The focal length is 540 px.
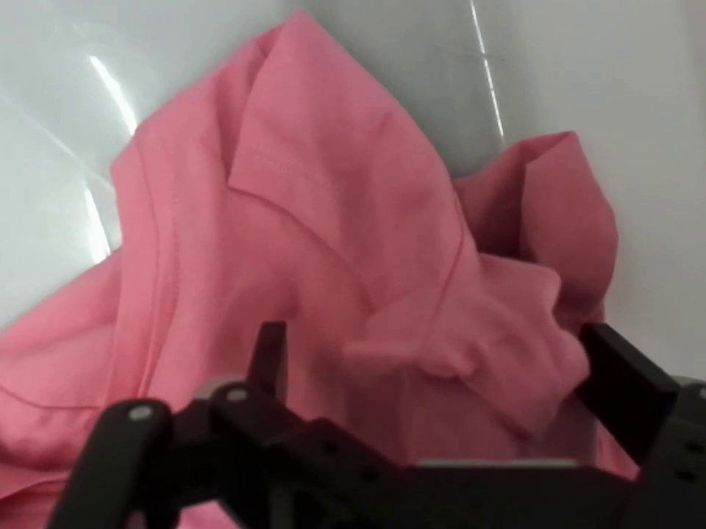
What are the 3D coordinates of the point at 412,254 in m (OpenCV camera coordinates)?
(0.017, -0.003, 0.155)

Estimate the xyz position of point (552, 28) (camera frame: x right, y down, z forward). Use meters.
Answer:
(0.060, -0.072, 0.167)

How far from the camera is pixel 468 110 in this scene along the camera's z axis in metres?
0.199

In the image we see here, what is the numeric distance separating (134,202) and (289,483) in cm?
12.1

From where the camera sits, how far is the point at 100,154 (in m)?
0.190

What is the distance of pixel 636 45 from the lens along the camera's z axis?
141mm

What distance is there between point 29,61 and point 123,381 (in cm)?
11.6

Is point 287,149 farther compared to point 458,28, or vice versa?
point 458,28

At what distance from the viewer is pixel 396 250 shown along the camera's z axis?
158mm

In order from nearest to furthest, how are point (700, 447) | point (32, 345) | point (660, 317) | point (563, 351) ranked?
point (700, 447), point (563, 351), point (660, 317), point (32, 345)

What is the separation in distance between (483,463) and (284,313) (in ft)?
0.267

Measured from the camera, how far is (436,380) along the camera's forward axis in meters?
0.136

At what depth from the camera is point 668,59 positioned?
133 mm

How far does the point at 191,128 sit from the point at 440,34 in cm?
9.5

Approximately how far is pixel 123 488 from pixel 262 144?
0.364 ft

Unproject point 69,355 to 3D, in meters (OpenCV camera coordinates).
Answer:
(-0.096, 0.031, 0.179)

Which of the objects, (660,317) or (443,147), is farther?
(443,147)

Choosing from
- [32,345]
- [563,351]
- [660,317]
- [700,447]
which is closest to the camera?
[700,447]

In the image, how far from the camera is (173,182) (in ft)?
0.564

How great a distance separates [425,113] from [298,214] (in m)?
0.067

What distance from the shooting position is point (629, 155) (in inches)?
5.97

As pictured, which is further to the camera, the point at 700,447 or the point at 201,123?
the point at 201,123

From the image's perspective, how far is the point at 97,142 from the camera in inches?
7.45
